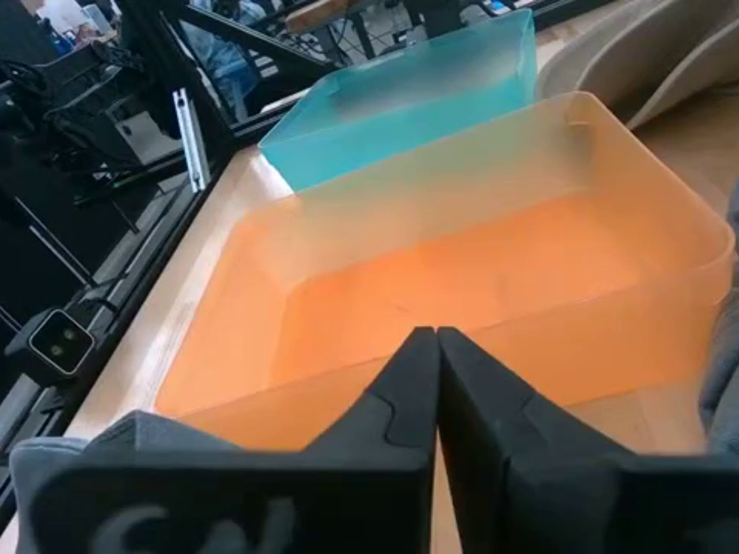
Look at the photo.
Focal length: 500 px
**What's the camera depth reading for the surface at (285, 334) (inches)? Just the number.**
13.6

**Does the surface at (522, 328) appear closer to the camera than the surface at (430, 108) in this picture?**
Yes

**Quick one: the surface at (608, 273) nearer the lens than the surface at (705, 397)?**
No

**The surface at (376, 143) is how far from the camera (inches)? Just the number.**
17.9

**Guess how far the surface at (2, 497) is from the lens. [inches] Just the number.**
13.1

**How much is the distance from the surface at (376, 143) to the surface at (522, 328) (inches)? Just the number.**
11.9

